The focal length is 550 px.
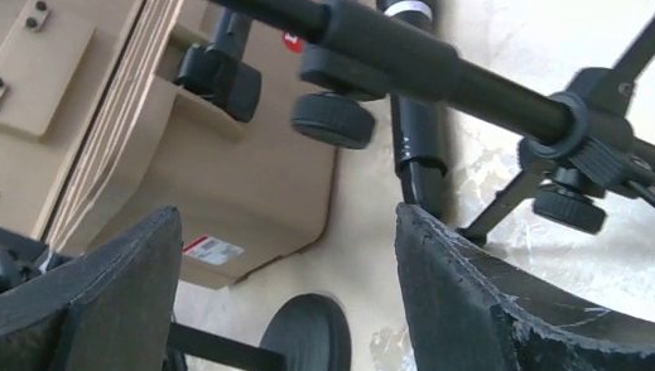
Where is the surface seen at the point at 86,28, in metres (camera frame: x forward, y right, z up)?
(0.644, -0.297, 0.193)

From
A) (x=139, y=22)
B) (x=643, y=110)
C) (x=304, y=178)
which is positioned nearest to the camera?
(x=643, y=110)

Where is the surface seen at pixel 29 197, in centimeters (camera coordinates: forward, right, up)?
(54.3, -30.7, -1.3)

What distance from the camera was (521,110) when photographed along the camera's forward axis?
161 millimetres

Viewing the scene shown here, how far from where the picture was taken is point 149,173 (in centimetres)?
35.0

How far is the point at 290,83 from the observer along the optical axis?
17.98 inches

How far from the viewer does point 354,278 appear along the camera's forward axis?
38.6cm

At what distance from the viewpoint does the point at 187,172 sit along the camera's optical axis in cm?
36.6

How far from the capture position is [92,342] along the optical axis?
84 mm

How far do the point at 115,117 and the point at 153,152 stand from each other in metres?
0.269

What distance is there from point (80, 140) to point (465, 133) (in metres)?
0.427

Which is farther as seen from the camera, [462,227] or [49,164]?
[49,164]

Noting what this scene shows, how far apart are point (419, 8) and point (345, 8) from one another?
0.286 m

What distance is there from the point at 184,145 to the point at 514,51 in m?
0.219

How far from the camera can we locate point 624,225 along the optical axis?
23.5 cm

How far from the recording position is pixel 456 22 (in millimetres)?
397

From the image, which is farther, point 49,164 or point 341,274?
point 49,164

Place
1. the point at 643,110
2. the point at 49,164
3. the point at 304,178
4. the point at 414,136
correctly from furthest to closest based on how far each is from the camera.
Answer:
1. the point at 49,164
2. the point at 304,178
3. the point at 414,136
4. the point at 643,110

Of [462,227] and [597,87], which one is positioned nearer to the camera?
[597,87]

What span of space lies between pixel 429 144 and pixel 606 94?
15.9 cm

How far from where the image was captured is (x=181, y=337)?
341 millimetres

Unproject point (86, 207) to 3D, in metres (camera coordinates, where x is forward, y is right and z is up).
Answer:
(0.391, -0.177, -0.016)
